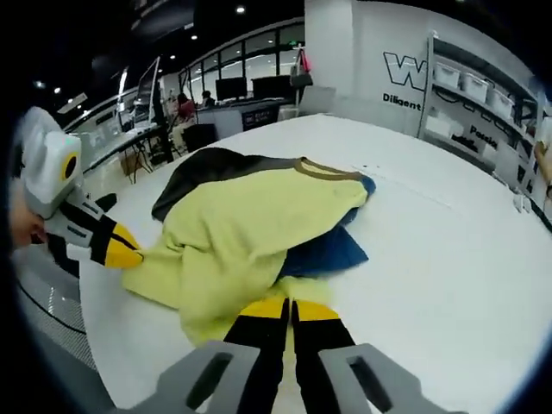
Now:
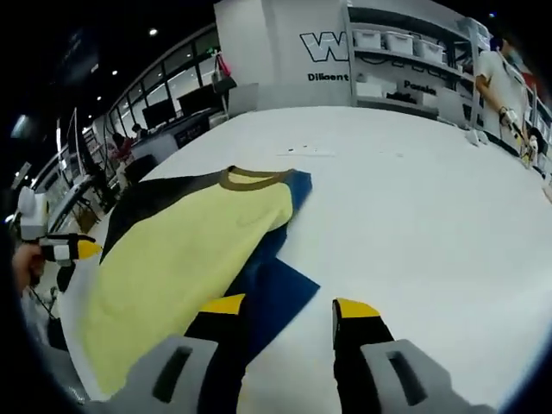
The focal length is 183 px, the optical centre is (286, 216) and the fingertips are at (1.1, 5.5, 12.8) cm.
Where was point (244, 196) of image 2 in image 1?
[316, 183]
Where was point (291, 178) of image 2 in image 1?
[359, 179]
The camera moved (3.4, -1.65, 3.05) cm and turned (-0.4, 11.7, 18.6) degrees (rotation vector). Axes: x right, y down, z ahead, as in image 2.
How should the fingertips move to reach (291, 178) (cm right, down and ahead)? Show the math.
Same point in image 1: (359, 179)
Lens distortion: too large to triangulate
Depth: about 26.3 cm
Right of the camera = (x - centre x) * depth / focal length = (291 - 286) * 26.3 / 183 = 0.7 cm
Down from the camera = (y - centre y) * depth / focal length = (178 - 216) * 26.3 / 183 = -5.5 cm
From the fingertips = (right, down, depth) - fingertips = (0.7, -5.5, 26.3) - (1.1, 5.5, 12.8) = (-0.4, -11.0, 13.5) cm
Between the fingers? no
